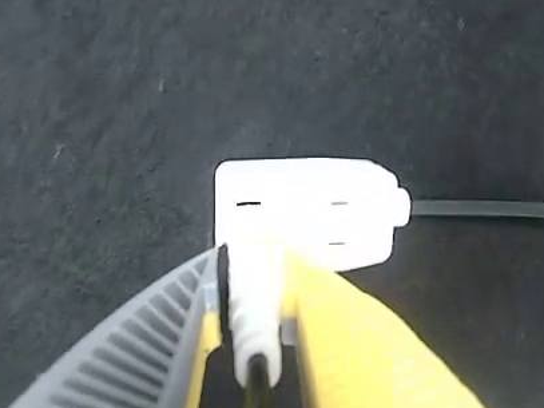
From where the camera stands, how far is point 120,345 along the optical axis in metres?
0.10

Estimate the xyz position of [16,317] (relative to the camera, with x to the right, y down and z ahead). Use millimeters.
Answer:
(-73, 32, 176)

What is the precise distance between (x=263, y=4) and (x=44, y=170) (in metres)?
0.08

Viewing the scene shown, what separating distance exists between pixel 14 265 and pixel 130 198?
0.04m

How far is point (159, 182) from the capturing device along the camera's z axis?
17.6 cm

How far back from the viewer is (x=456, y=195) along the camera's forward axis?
202 millimetres

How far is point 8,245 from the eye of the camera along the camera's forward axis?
170 mm

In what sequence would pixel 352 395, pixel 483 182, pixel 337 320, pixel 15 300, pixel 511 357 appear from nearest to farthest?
1. pixel 352 395
2. pixel 337 320
3. pixel 15 300
4. pixel 483 182
5. pixel 511 357

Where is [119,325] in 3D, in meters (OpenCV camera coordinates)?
(-0.026, 0.021, 0.106)

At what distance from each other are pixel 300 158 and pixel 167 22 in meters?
0.06

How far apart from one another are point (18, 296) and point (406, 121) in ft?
0.41

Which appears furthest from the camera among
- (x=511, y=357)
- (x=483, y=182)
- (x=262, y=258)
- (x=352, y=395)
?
(x=511, y=357)

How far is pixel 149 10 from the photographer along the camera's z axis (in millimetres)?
161

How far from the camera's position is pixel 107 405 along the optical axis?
8.8 cm

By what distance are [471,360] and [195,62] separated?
144 mm

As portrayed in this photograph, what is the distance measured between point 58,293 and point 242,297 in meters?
0.08

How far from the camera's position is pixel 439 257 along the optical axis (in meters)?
0.21

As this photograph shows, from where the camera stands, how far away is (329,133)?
0.18 m

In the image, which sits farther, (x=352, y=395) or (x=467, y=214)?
(x=467, y=214)

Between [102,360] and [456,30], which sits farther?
[456,30]

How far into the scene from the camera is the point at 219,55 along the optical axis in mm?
170

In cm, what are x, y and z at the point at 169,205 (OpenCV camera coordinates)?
(-3.0, 0.0, 17.8)

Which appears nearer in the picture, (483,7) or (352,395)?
(352,395)
